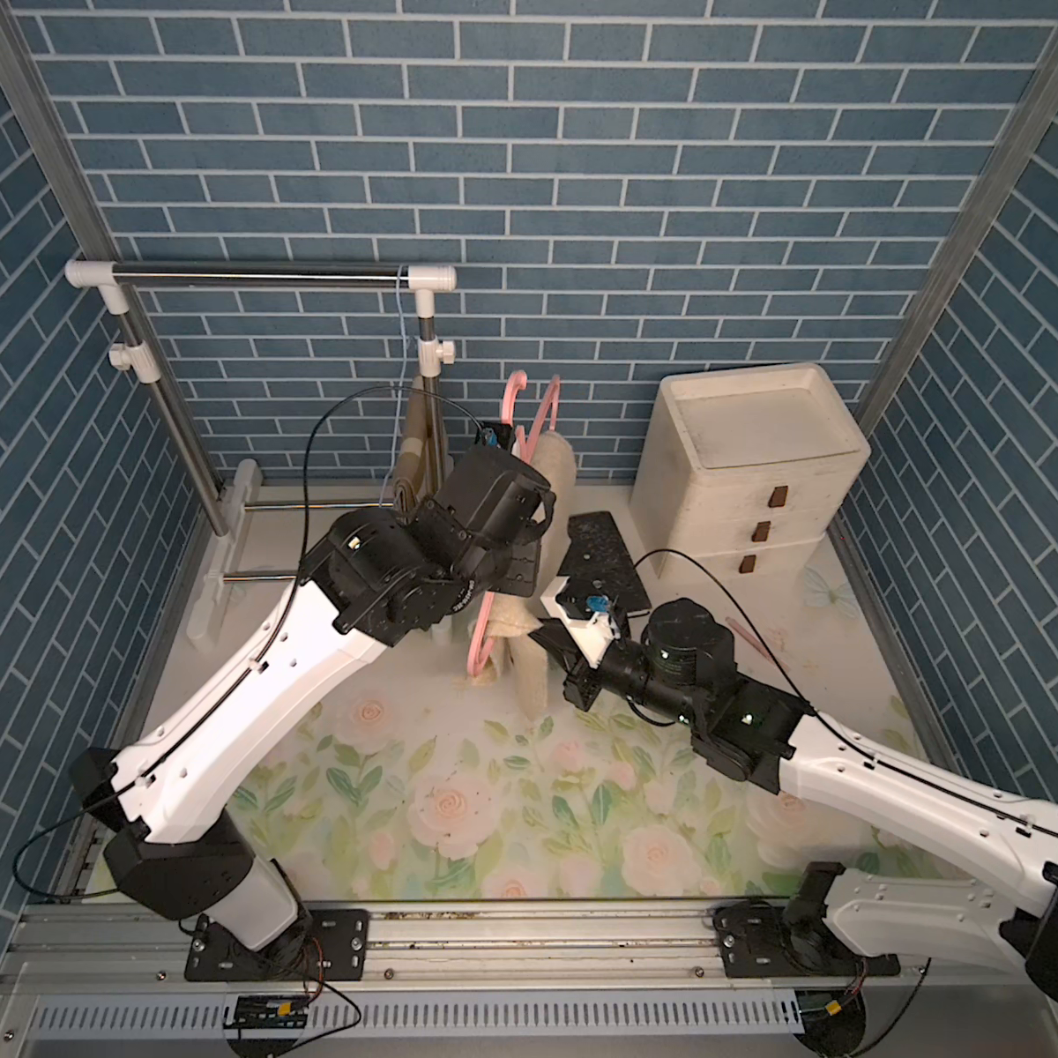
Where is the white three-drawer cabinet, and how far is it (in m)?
(741, 473), 0.909 m
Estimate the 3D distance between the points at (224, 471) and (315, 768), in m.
0.630
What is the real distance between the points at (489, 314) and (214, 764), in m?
0.791
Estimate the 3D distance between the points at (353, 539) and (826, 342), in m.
0.941
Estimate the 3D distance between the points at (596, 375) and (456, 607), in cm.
71.9
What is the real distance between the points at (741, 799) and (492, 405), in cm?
72.4
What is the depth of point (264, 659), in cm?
40.7
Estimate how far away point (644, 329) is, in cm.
101.8
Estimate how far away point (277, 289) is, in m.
0.974
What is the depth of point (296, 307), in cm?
99.3
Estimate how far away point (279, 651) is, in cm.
40.7
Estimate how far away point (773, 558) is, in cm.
106.0
